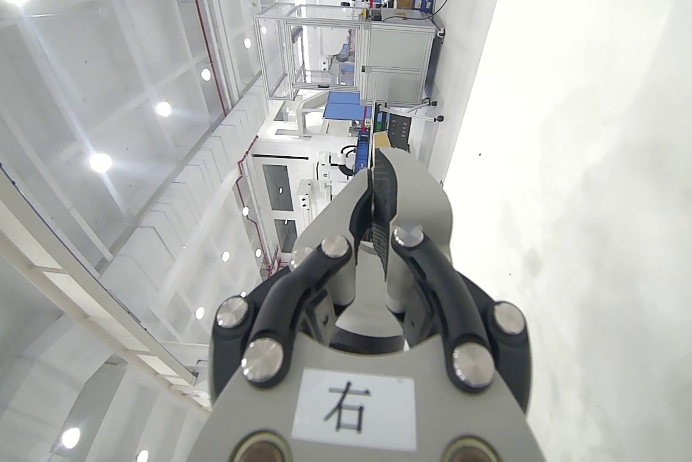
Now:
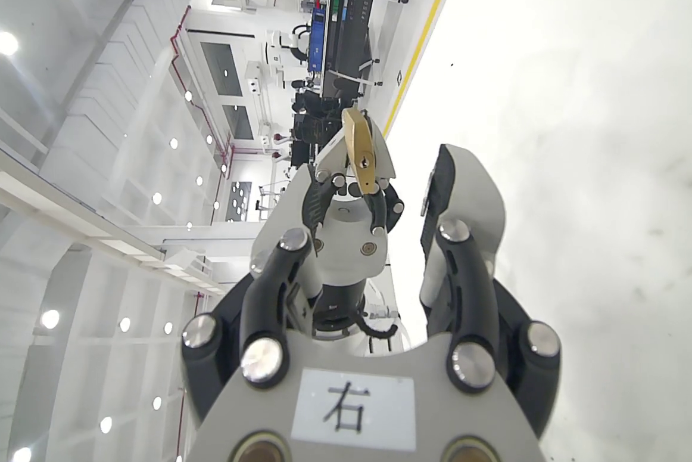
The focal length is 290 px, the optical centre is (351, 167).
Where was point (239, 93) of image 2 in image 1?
[290, 208]
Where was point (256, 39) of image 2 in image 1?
[310, 160]
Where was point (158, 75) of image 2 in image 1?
[223, 192]
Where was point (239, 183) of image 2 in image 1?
hidden
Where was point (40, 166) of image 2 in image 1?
[102, 272]
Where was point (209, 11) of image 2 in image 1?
[273, 140]
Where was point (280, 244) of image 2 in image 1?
moved
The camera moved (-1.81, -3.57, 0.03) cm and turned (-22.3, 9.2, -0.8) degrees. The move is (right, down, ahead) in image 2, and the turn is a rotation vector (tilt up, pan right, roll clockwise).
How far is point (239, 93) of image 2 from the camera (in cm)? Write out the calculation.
Match in image 1: (290, 208)
Lens distortion: small
With the camera's turn undone = (290, 208) rotated by (22.3, -9.2, 0.8) degrees = (237, 91)
Disparity in x = 237 - 239 = -2 px, too small to triangulate
Depth by eye ~ 673.0 cm
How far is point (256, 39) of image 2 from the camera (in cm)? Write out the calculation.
Match in image 1: (310, 160)
Lens distortion: small
With the camera's turn undone = (310, 160) rotated by (22.3, -9.2, 0.8) degrees = (255, 36)
Disparity in y = 36 - 39 = -3 px, too small to triangulate
Depth by eye ~ 582.5 cm
